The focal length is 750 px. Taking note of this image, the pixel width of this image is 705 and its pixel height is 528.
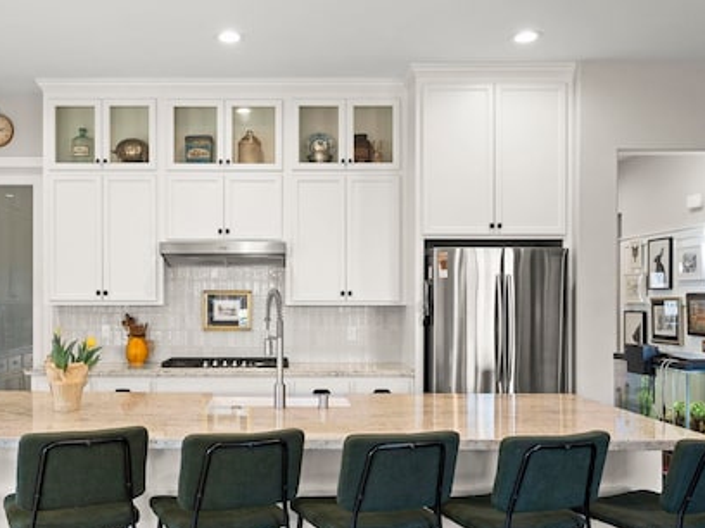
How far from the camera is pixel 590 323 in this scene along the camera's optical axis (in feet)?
15.6

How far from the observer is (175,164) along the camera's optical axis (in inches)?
197

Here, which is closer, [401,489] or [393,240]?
[401,489]

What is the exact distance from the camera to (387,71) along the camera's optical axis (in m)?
4.94

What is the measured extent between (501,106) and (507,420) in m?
2.54

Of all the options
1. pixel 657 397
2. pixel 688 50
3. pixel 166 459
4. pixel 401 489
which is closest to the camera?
pixel 401 489

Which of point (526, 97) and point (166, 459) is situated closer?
point (166, 459)

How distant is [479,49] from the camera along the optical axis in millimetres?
4551

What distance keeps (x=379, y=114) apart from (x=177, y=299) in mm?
1945

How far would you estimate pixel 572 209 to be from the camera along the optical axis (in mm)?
4830

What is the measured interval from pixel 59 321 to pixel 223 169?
1.63 metres

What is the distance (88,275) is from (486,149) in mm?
2742

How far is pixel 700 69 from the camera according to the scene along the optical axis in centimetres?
493

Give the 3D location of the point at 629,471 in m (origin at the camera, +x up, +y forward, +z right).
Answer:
(-0.79, 2.91, 1.05)

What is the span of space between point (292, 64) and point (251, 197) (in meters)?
0.91

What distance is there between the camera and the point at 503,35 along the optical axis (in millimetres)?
4329

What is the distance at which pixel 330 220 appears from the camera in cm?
511

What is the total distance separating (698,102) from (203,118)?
10.4ft

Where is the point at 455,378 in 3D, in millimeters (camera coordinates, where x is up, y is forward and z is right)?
(-705, 4611, 622)

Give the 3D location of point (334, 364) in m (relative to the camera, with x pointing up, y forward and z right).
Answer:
(-0.72, 5.26, -0.13)

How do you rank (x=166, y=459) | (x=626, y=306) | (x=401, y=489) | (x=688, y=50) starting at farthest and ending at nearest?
(x=626, y=306), (x=688, y=50), (x=166, y=459), (x=401, y=489)

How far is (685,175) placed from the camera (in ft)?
22.2
